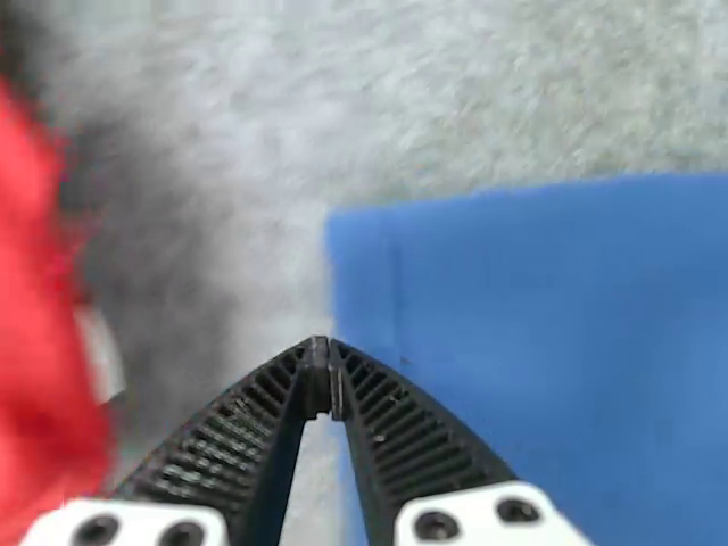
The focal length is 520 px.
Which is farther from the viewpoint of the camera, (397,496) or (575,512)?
(575,512)

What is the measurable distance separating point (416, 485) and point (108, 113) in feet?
0.420

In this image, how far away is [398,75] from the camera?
0.146 metres

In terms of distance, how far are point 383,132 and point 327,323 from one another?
59 mm

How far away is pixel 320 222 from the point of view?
0.498 ft

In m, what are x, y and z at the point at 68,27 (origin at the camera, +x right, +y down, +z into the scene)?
(-0.078, -0.067, 0.143)

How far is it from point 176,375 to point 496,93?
0.411 ft

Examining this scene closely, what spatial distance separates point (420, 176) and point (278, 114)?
44 millimetres

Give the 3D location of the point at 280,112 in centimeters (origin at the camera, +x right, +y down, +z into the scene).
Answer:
(-2.0, -4.4, 14.7)

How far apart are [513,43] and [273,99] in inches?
2.72

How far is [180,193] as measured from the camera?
15.0cm

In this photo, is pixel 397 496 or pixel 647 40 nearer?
pixel 397 496

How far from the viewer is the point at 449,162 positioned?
0.150 m

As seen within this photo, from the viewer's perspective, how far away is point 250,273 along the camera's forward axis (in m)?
0.153

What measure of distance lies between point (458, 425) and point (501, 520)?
0.070 ft

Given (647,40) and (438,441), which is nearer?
(438,441)

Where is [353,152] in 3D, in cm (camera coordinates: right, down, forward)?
(0.0, -3.3, 14.9)

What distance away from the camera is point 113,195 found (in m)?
0.150

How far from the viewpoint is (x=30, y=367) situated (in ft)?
0.318

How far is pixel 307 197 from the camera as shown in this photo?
0.494 feet

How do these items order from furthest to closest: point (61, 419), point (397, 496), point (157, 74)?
point (157, 74) > point (61, 419) > point (397, 496)

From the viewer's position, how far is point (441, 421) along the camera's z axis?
0.317 feet

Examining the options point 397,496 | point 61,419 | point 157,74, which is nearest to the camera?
point 397,496
